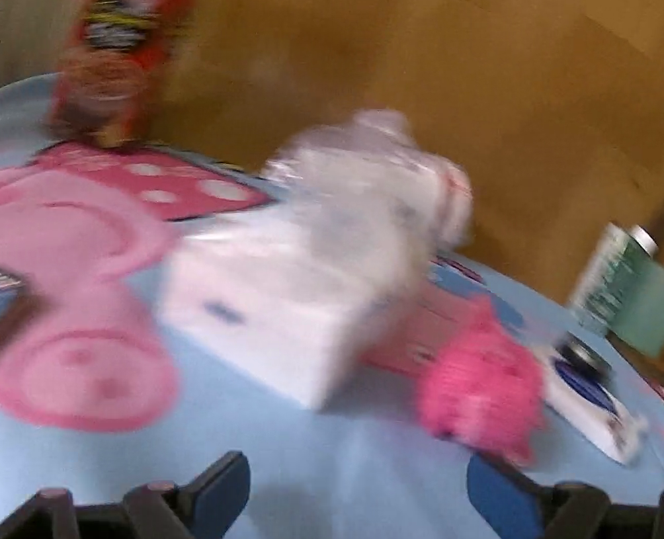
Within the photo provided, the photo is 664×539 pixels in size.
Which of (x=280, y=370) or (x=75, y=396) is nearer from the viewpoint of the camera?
(x=75, y=396)

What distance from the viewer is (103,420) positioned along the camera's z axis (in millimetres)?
153

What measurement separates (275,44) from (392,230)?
1.163 feet

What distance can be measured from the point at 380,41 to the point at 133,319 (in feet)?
1.322

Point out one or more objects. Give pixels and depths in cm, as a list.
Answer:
- toy [478,393]: 19.7 cm

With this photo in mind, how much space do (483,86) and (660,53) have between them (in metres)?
0.211

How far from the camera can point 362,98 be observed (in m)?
0.505

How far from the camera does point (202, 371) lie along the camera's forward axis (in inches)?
7.72

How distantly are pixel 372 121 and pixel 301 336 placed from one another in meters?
0.328

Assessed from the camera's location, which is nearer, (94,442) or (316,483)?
(94,442)

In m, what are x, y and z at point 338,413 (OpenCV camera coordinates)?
(0.003, 0.061, 0.204)

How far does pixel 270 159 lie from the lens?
0.532 metres

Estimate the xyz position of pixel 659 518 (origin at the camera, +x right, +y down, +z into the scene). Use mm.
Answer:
(60, 44, 66)

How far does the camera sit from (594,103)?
0.458m

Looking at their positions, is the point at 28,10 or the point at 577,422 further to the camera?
the point at 28,10

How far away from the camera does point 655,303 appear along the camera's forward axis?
454 millimetres

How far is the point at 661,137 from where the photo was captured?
454mm

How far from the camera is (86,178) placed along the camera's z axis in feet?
1.038
